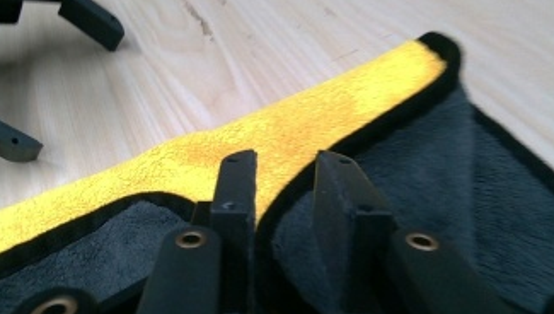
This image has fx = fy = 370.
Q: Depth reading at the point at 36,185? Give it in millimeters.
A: 185 mm
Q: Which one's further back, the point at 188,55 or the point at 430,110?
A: the point at 188,55
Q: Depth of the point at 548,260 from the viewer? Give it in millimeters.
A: 151 mm
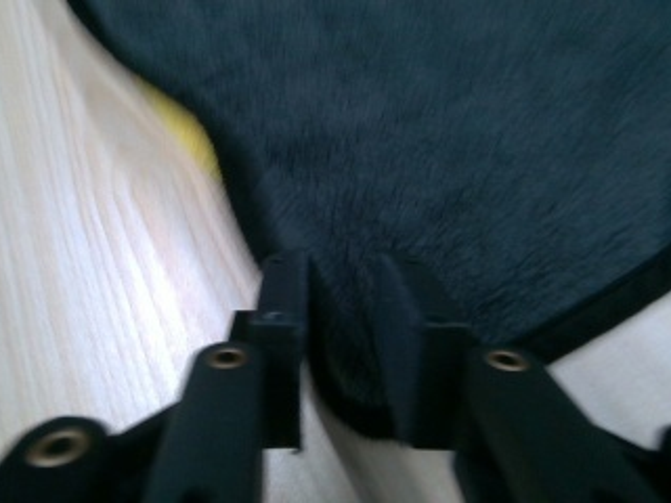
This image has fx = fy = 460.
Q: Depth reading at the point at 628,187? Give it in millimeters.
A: 132 mm
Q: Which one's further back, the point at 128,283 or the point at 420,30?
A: the point at 420,30
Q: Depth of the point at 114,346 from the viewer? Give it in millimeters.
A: 122 mm
